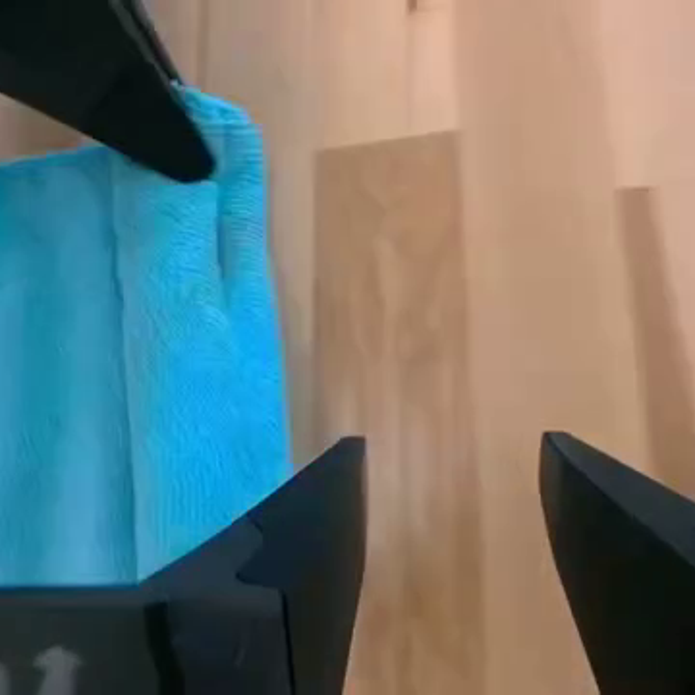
Horizontally, the blue towel seen at 89,365 is offset from the gripper to the left.
